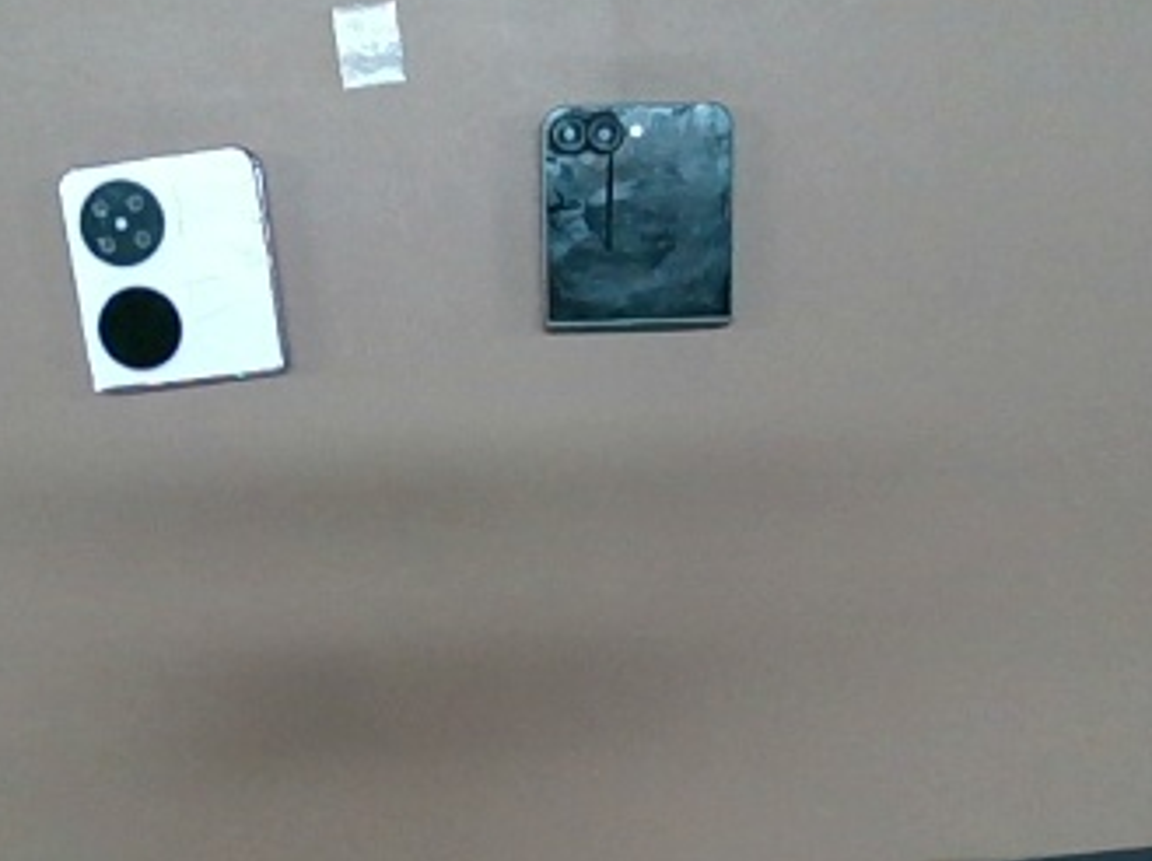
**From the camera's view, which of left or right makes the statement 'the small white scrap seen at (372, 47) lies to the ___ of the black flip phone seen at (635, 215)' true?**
Left.

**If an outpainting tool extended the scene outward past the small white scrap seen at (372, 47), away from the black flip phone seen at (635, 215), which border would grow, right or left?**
Left.

